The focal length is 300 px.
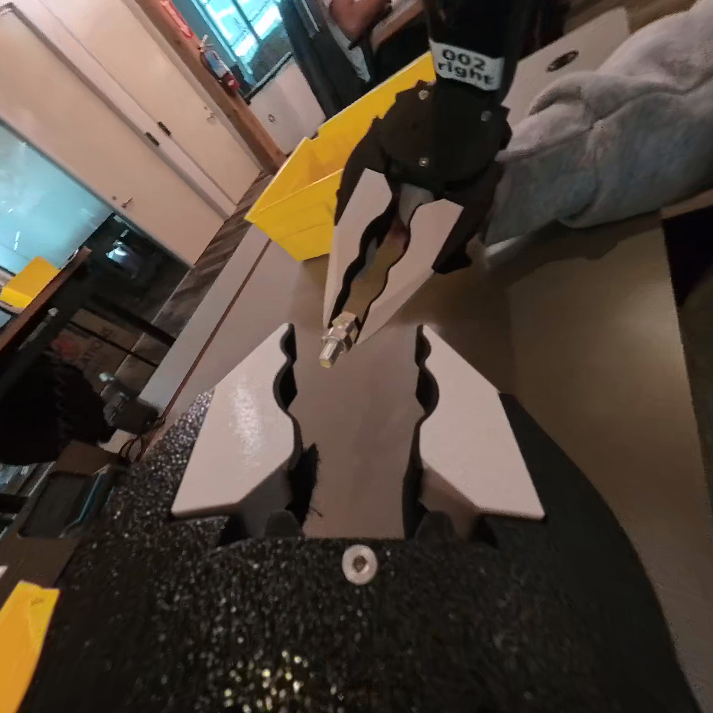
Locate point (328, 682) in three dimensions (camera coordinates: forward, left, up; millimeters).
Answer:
(38, 4, -42)

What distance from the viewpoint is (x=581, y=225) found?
23.8 centimetres

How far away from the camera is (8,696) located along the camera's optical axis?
0.709ft

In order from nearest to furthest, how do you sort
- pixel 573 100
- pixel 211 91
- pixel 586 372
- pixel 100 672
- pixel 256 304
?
pixel 100 672, pixel 586 372, pixel 573 100, pixel 256 304, pixel 211 91

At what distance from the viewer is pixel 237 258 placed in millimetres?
722

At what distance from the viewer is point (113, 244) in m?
3.360

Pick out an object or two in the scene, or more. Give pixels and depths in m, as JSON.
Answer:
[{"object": "tabletop", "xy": [559, 347], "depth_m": 0.201}, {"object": "yellow bin", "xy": [305, 208], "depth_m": 0.382}]

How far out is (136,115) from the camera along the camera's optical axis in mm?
3435

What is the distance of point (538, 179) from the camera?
224 millimetres

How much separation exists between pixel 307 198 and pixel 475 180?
0.803 feet

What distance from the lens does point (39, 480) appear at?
2.729m

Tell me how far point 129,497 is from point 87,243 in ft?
14.285

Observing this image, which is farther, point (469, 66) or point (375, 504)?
point (375, 504)

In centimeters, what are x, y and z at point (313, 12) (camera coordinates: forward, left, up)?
(142.4, 20.2, 163.8)

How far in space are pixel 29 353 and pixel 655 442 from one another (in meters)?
1.837

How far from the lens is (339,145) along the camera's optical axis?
1.648 ft

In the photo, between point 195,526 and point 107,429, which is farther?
point 107,429

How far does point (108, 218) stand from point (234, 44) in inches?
126.01
